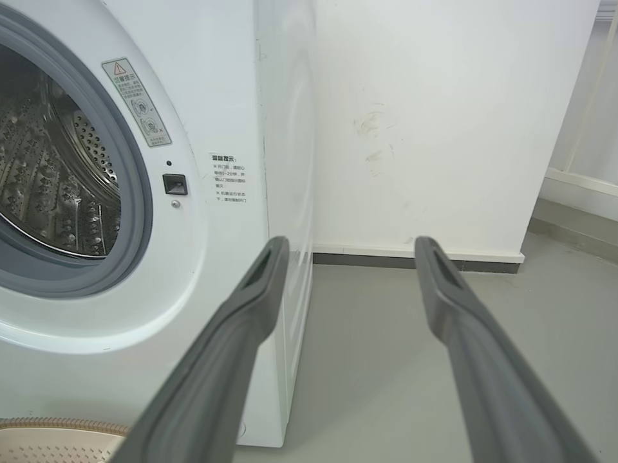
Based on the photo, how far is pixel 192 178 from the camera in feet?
1.140

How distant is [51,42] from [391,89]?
715 mm

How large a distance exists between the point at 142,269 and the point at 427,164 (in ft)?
2.506

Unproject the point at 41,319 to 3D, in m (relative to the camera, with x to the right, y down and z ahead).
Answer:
(-0.373, 0.124, 0.480)

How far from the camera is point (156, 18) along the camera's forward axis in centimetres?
26.5

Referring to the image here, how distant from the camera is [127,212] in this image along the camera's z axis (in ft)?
1.229

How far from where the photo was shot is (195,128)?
303mm

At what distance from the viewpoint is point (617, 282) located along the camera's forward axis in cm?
93.0

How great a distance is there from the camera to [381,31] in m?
0.762

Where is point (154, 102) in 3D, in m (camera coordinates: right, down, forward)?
(-0.144, -0.122, 0.316)

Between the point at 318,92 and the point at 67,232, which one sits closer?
the point at 67,232

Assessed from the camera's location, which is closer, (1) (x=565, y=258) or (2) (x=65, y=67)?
(2) (x=65, y=67)

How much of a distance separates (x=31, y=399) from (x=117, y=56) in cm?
56.7

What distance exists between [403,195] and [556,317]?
554 mm

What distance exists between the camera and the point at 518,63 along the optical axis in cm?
74.9

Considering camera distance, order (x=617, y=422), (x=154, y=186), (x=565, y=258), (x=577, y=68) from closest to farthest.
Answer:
(x=154, y=186) → (x=617, y=422) → (x=577, y=68) → (x=565, y=258)

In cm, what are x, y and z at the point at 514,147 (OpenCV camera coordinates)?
(58.6, -24.1, 84.0)

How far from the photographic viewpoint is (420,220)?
3.183 feet

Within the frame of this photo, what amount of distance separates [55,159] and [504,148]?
1102 mm

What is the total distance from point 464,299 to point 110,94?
0.362 m

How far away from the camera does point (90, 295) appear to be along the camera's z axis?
0.450 metres

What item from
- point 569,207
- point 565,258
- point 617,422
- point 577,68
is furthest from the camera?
point 569,207

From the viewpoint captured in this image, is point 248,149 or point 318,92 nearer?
point 248,149
